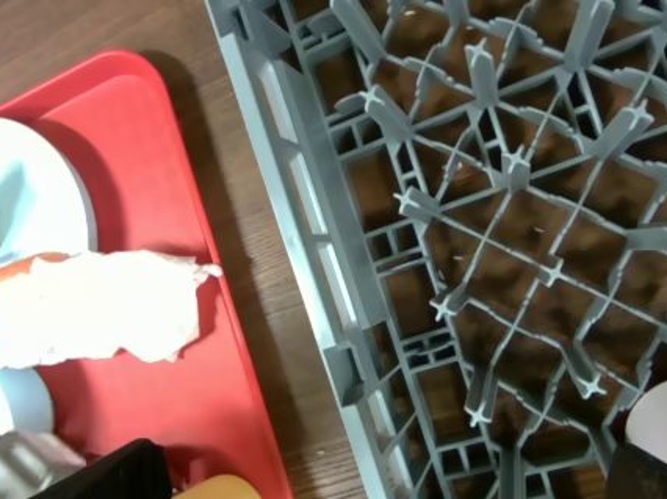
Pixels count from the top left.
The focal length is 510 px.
**Question:** How far in the gripper's pointing direction does the grey plastic rack at <544, 235> lie beyond the fingertips? A rough figure will do.
**Answer:** 9 inches

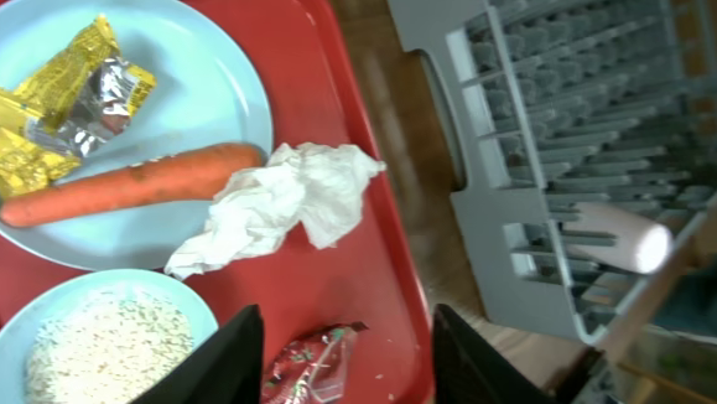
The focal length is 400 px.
**Question:** How far in the gripper's pointing direction does the yellow wrappers at <10, 154> lie beyond the fingertips? A rough figure will do.
**Answer:** 5 inches

